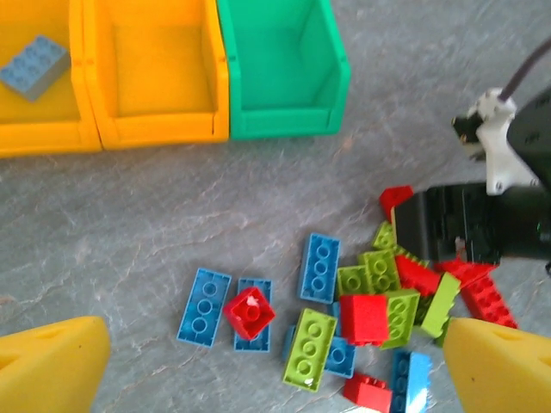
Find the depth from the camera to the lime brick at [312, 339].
I'd say 11.7 in.

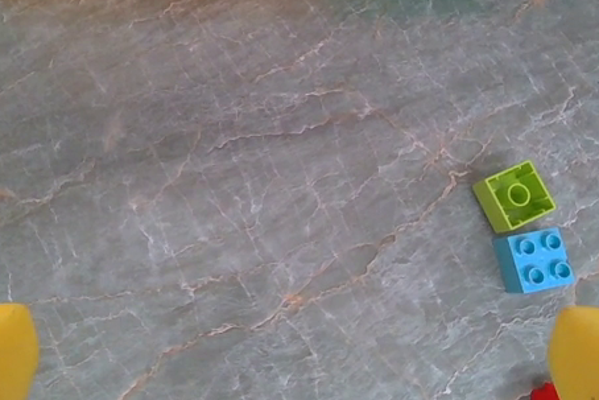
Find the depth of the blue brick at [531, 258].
I'd say 11.5 in.

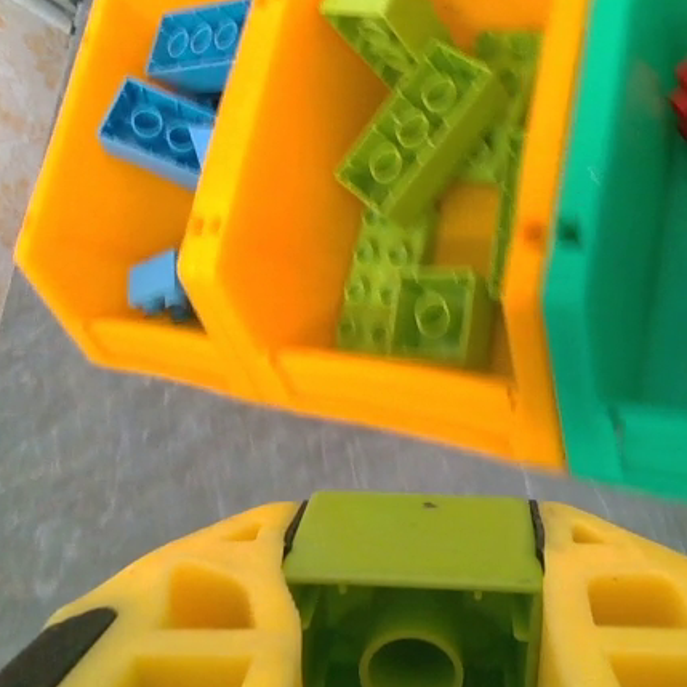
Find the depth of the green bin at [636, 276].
I'd say 7.2 in.

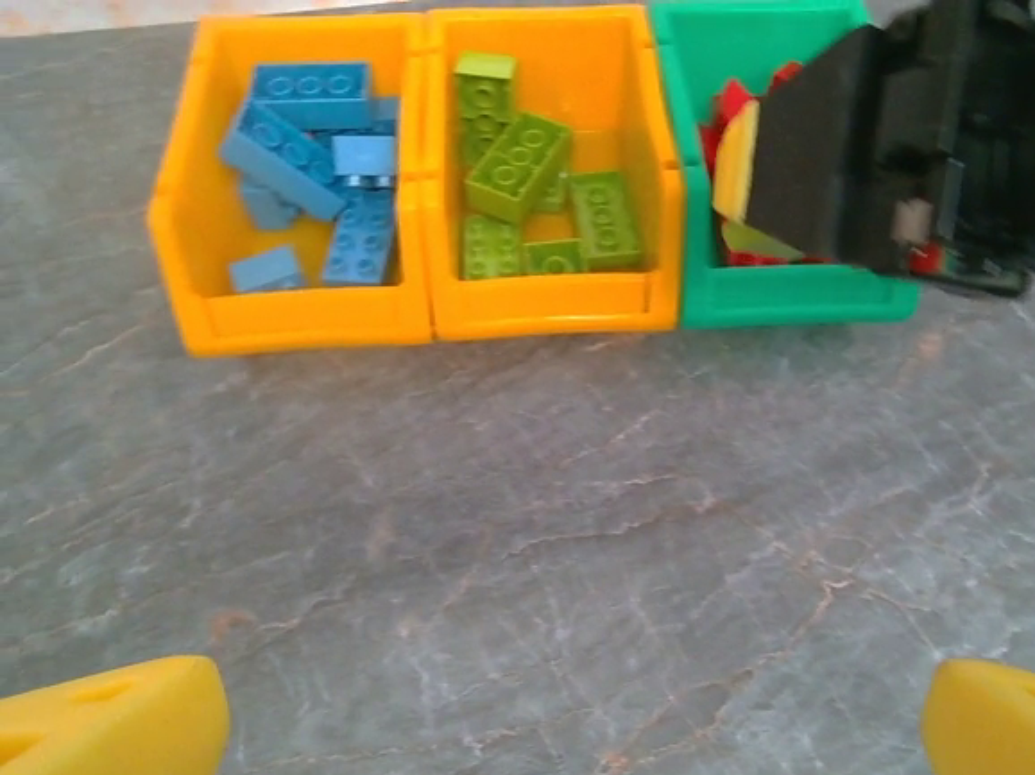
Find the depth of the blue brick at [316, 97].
I'd say 15.1 in.

